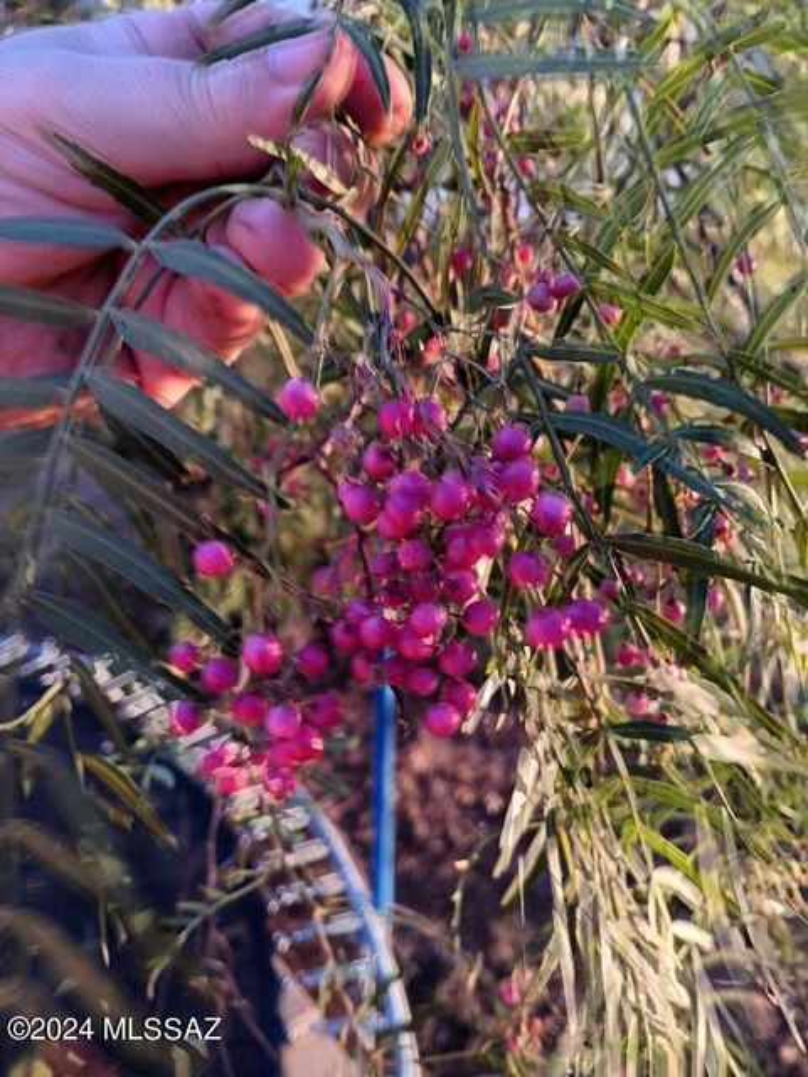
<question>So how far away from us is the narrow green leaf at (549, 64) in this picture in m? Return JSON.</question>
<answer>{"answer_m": 0.352}</answer>
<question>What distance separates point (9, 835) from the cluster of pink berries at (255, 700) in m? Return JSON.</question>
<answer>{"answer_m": 0.078}</answer>
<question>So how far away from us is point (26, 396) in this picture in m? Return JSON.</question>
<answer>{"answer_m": 0.340}</answer>
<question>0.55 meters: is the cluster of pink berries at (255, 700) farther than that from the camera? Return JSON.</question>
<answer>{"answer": false}</answer>
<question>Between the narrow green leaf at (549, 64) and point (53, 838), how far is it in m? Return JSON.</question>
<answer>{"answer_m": 0.186}</answer>
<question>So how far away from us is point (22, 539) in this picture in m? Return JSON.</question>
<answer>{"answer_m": 0.325}</answer>
